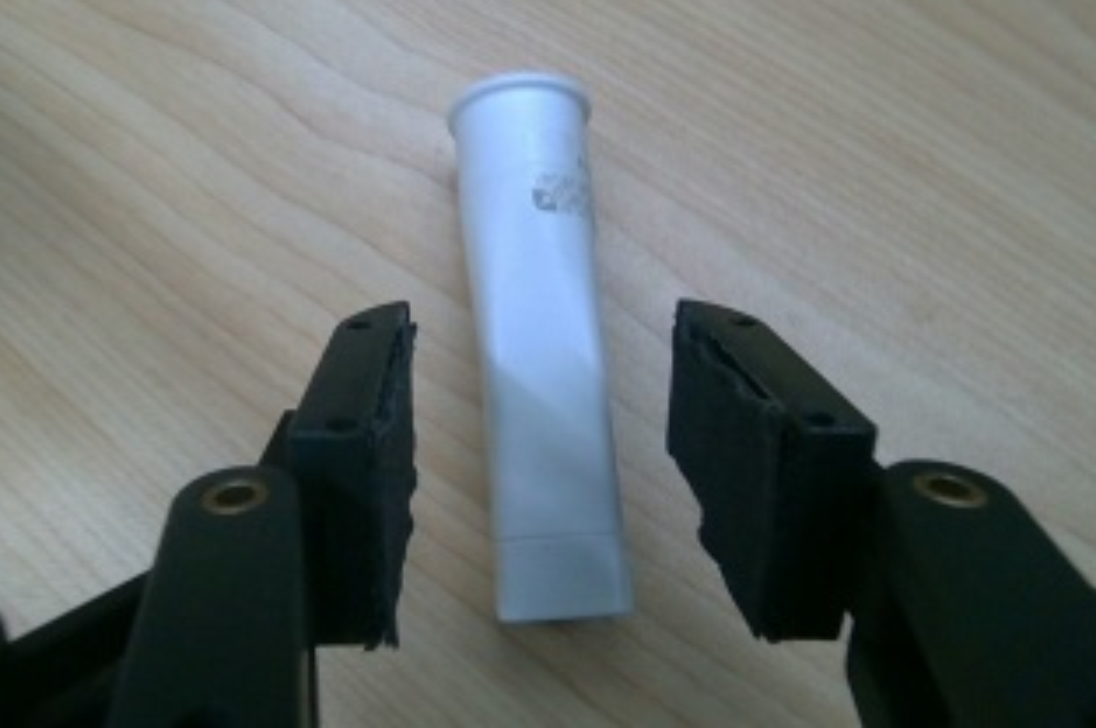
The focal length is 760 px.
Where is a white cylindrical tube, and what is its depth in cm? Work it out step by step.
Position in the image: (519, 120)
Edge pixels: (514, 74), (564, 618)
Size in the image = sqrt((564 - 514)^2 + (618 - 74)^2) = 546 px
Actual size: about 8.7 cm
Depth = focal length * actual size / size in the image = 760 * 8.7 / 546 = 12.1 cm
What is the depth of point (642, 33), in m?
0.166
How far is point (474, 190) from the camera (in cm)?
13.0
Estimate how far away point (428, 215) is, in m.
0.150
